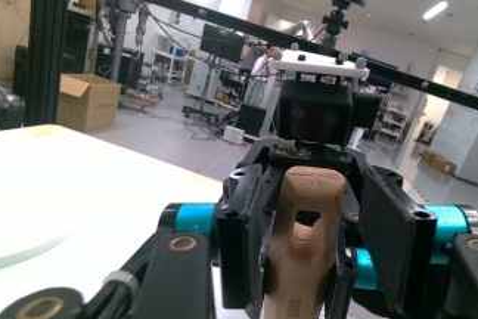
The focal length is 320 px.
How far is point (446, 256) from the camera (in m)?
0.08
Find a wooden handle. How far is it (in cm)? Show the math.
Position in the image: (301, 247)
Edges: (267, 256), (331, 267)
Span in the image = √((331 - 267)² + (267 - 256)²) = 65 px
Real span ≈ 2.5 cm
Depth = focal length × real span / span in the image = 320 × 2.5 / 65 = 12.3 cm
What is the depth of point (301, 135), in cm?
18.5
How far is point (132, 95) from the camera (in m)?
3.53
